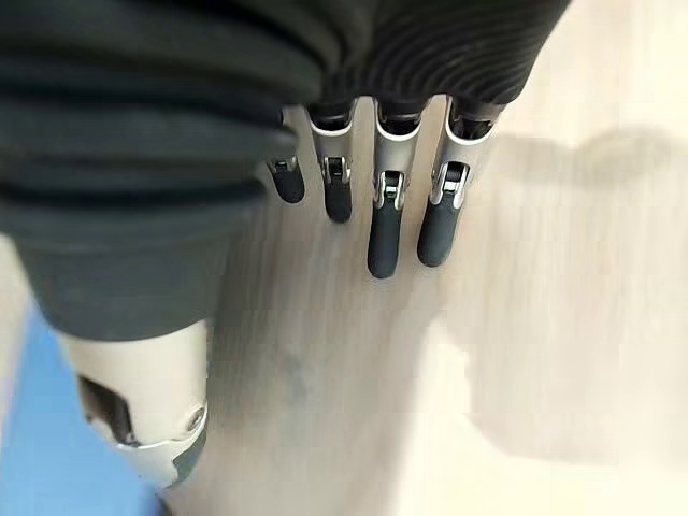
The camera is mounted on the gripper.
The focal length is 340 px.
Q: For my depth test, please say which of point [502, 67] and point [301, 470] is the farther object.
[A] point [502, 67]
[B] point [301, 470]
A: [B] point [301, 470]
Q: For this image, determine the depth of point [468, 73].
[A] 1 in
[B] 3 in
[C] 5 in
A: [B] 3 in
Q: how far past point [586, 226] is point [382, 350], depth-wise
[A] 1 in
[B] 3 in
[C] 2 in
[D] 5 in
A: [C] 2 in
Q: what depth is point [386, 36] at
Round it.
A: 2 in
